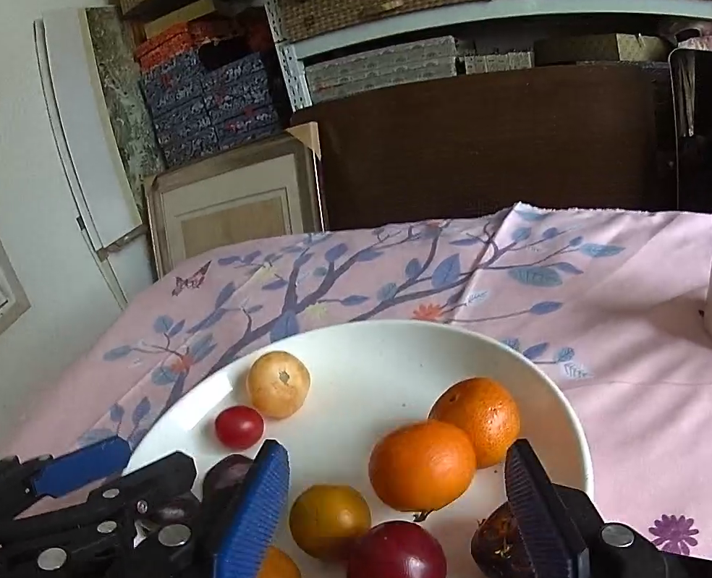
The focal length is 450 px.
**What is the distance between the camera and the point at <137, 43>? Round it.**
51 inches, roughly.

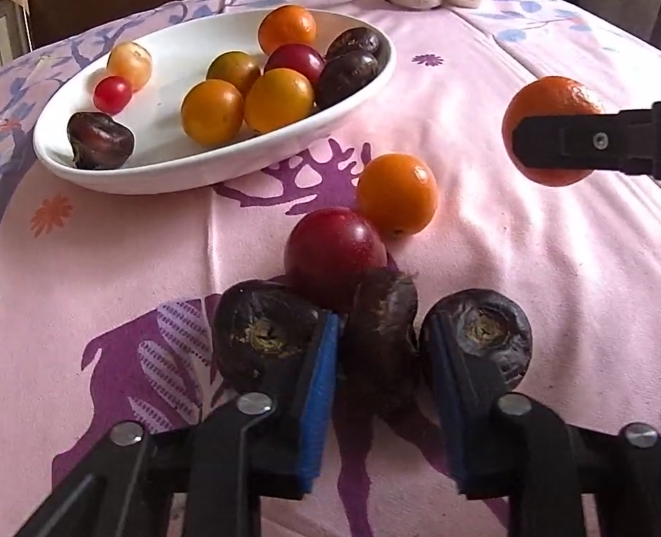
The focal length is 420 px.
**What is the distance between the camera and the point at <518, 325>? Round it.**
5 inches, roughly.

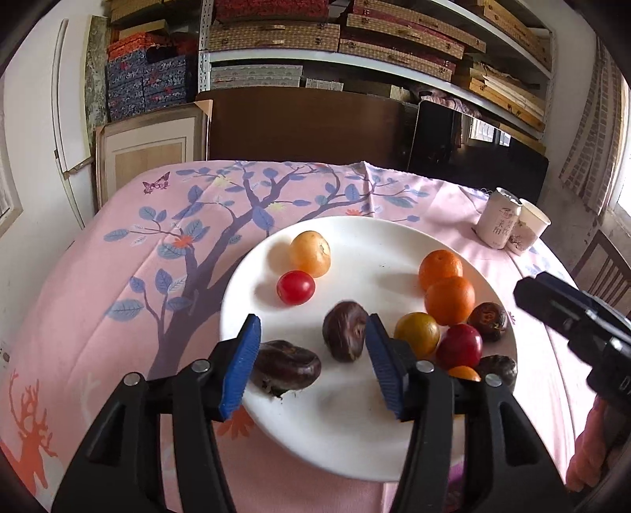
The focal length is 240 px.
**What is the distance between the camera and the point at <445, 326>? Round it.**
7 inches, roughly.

